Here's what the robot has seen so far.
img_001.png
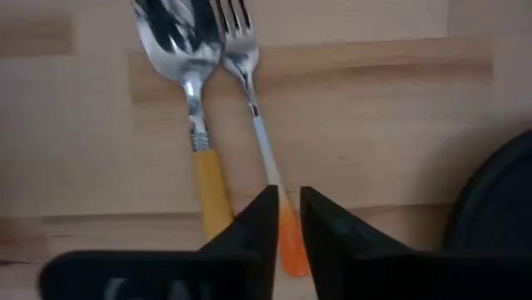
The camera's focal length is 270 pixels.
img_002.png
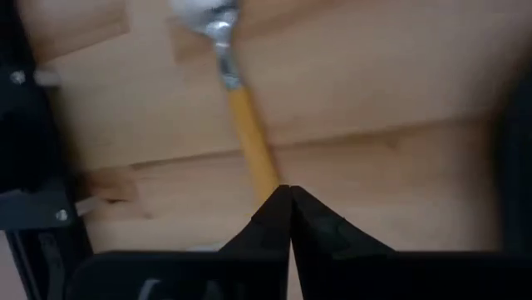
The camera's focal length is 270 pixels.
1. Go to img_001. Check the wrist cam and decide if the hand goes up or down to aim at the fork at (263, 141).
up
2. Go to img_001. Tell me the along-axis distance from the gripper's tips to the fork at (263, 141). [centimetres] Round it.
about 4 cm
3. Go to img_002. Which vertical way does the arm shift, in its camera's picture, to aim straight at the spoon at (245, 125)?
up
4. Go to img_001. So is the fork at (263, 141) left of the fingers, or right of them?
left
